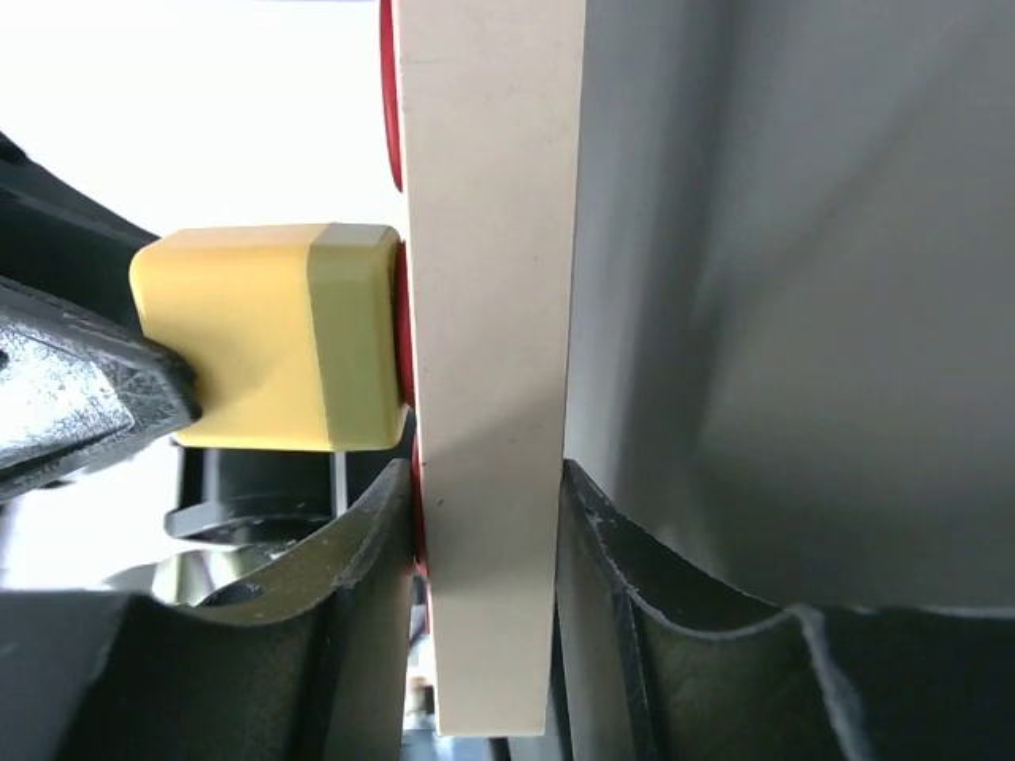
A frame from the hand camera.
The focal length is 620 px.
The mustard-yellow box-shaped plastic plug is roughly 1.6 inches across.
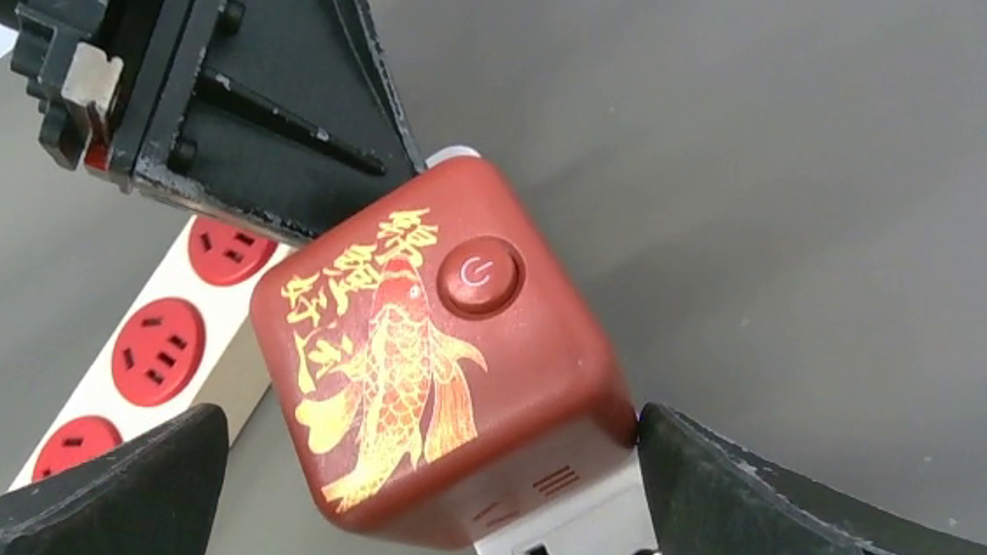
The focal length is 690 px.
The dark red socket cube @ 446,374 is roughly 2.1 inches across.
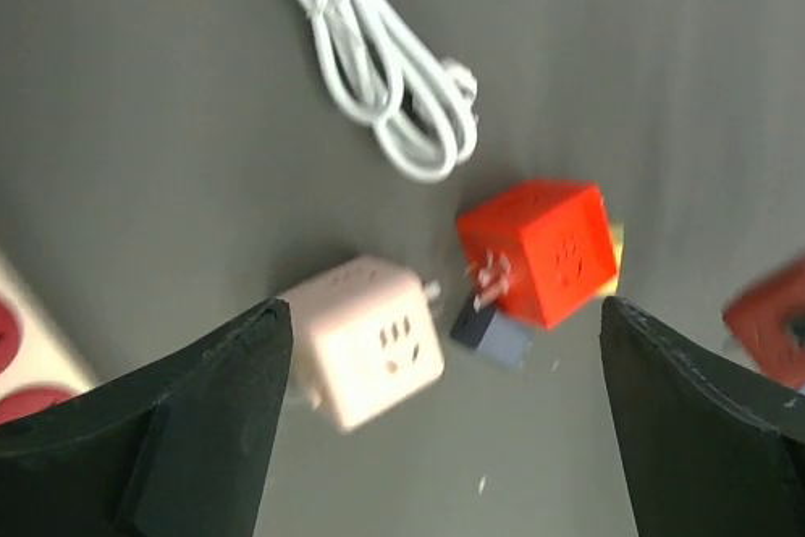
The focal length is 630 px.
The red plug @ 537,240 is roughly 3.2 inches across.
